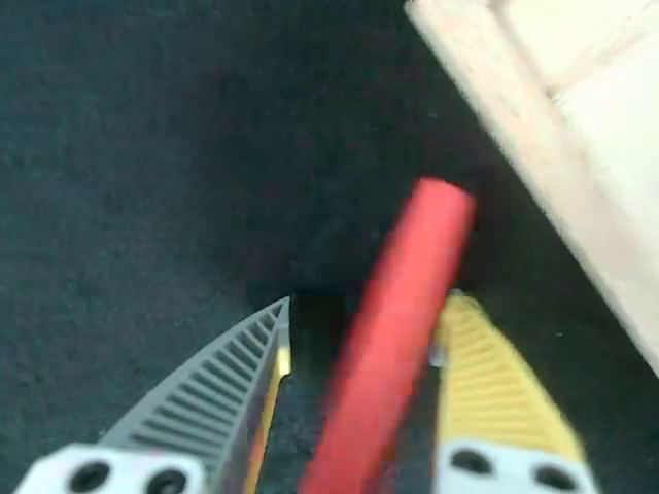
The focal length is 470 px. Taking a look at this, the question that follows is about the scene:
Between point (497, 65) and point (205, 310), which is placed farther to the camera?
point (205, 310)

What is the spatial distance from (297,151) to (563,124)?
55 mm

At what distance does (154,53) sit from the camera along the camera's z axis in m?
0.099

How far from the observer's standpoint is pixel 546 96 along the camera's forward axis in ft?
0.303

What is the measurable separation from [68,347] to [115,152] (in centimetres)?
5.4

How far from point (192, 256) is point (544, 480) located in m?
0.082

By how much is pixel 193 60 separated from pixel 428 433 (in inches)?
4.41

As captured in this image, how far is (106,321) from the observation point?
118 mm

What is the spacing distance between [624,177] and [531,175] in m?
0.018

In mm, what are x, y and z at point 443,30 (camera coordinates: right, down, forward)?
(24, -41, 91)

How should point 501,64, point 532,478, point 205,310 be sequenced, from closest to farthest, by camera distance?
point 532,478 < point 501,64 < point 205,310

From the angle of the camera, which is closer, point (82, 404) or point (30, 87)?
point (30, 87)

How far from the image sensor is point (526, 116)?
0.095 m

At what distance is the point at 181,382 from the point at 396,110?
0.235 ft

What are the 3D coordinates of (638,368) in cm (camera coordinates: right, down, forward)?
(7.9, 3.2, 11.5)

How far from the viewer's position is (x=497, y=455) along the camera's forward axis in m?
0.075

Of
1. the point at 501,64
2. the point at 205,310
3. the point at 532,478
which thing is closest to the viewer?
the point at 532,478

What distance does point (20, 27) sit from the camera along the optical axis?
9.6 cm

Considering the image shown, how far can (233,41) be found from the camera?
9.8 centimetres

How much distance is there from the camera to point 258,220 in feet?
0.359

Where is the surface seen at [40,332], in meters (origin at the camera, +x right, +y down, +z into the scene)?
(-0.071, 0.024, 0.121)

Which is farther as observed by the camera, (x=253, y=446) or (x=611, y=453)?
(x=611, y=453)

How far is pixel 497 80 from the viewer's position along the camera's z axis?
9.3 centimetres
